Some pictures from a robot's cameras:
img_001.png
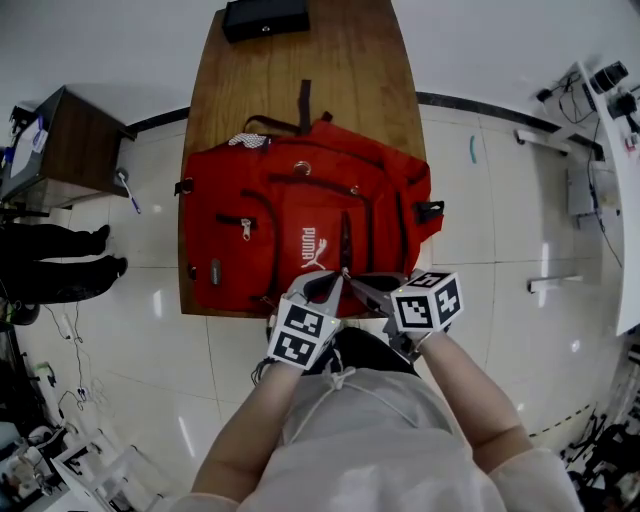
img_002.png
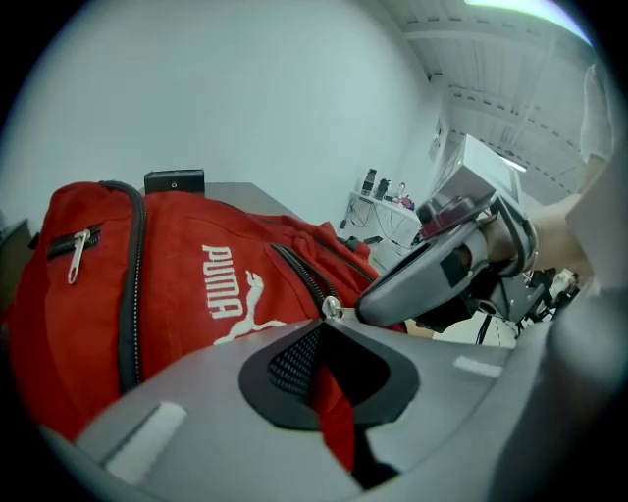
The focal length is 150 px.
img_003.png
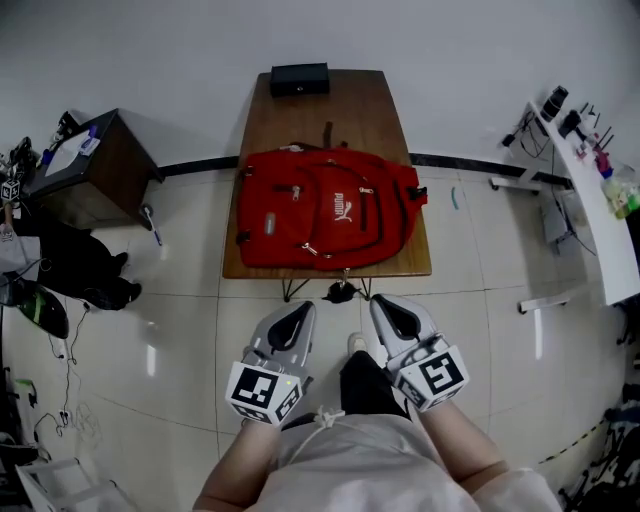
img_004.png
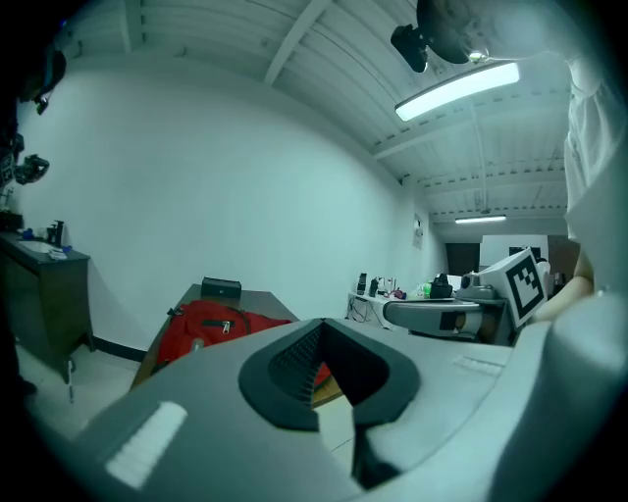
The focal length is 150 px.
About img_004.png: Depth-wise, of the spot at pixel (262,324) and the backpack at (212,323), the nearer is the backpack at (212,323).
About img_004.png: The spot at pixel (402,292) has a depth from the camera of 159.7 cm.
